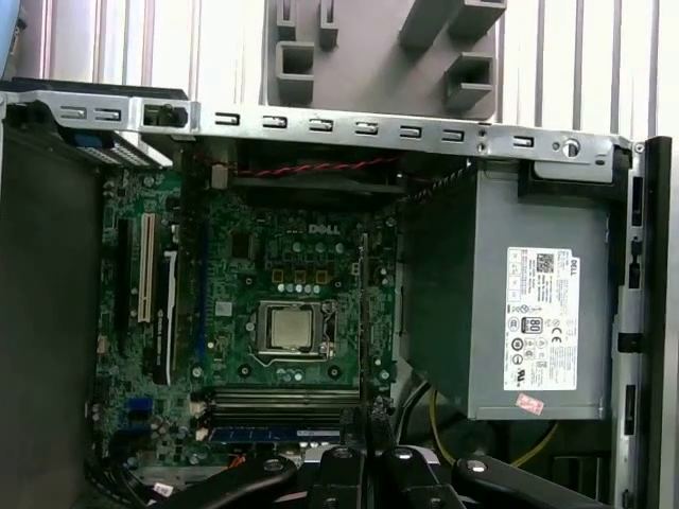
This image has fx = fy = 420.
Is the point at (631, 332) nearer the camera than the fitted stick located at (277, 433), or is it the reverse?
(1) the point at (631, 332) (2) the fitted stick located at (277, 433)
1
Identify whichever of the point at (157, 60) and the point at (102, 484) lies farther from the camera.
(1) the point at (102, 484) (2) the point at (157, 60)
2
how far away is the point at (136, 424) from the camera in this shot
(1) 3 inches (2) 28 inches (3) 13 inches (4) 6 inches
3
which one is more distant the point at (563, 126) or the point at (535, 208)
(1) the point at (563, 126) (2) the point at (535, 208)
1
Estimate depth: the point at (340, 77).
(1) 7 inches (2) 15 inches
2
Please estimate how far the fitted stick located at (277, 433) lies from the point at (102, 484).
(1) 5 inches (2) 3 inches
1
